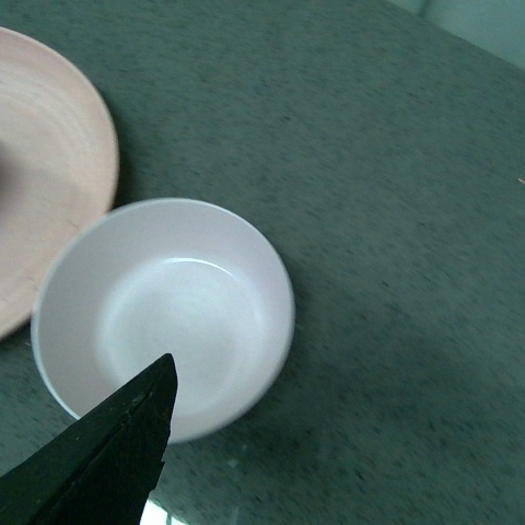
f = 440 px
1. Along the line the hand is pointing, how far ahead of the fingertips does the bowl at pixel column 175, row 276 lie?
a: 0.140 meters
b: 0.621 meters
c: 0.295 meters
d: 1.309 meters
a
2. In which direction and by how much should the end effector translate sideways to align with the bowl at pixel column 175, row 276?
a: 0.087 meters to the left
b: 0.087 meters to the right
a
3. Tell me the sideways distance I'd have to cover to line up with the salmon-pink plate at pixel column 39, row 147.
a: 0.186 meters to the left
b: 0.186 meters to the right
a
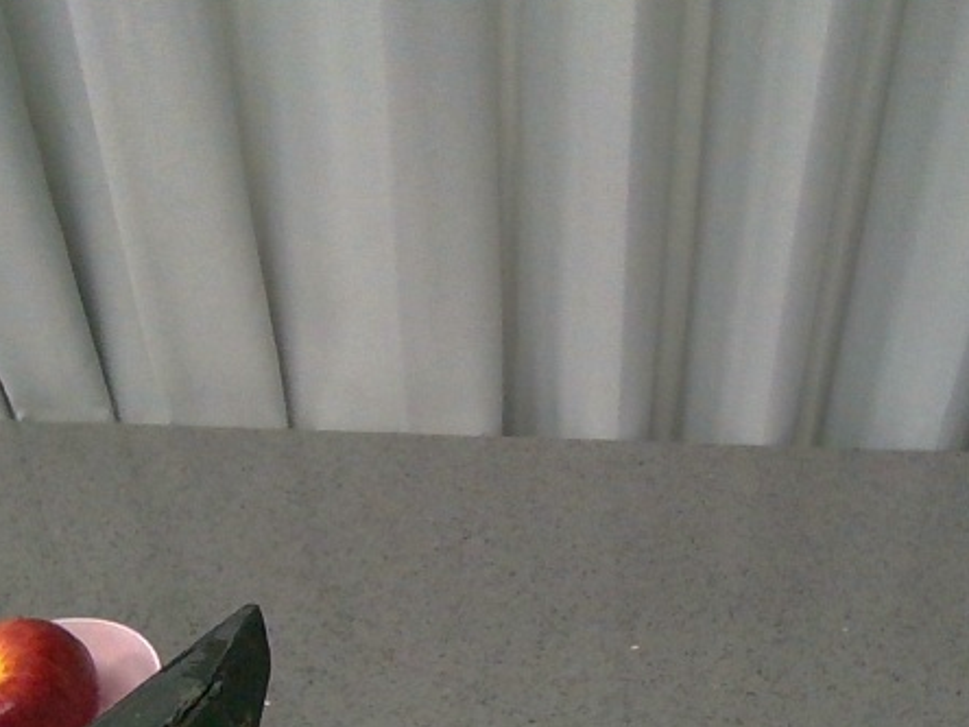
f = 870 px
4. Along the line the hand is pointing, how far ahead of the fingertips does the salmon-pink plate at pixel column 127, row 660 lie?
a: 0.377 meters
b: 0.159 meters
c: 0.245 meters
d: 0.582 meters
c
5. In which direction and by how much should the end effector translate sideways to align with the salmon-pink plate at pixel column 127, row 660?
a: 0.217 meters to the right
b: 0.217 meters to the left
b
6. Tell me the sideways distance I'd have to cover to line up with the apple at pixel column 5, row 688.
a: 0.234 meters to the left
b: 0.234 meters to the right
a
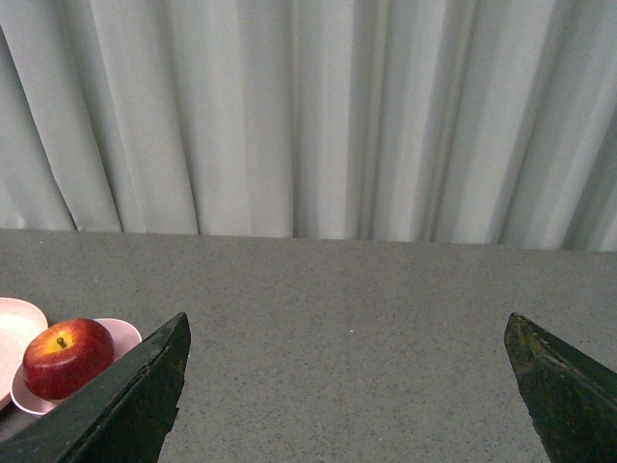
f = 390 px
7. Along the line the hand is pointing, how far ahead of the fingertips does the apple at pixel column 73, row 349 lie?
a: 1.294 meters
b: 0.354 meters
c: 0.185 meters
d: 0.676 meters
c
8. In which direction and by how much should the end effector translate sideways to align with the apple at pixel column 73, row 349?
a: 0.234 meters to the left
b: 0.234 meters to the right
a
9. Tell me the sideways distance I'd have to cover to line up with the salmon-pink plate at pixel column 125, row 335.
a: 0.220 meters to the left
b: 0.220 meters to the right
a
